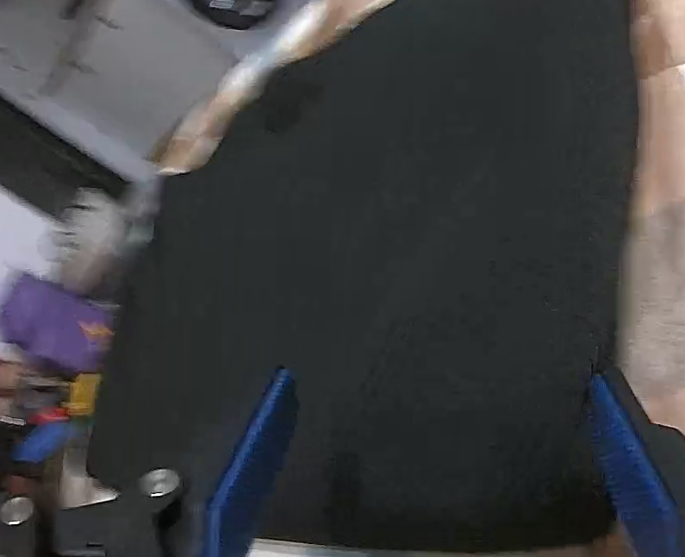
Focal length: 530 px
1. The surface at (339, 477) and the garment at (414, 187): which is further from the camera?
the garment at (414, 187)
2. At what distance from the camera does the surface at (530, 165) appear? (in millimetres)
approx. 190 mm
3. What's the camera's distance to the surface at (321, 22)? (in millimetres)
approx. 521 mm
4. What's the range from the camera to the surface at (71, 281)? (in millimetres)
approx. 1786 mm
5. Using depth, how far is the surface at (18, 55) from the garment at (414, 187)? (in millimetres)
approx. 3511 mm
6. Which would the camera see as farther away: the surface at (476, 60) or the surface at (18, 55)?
the surface at (18, 55)
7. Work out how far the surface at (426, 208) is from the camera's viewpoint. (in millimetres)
approx. 227 mm
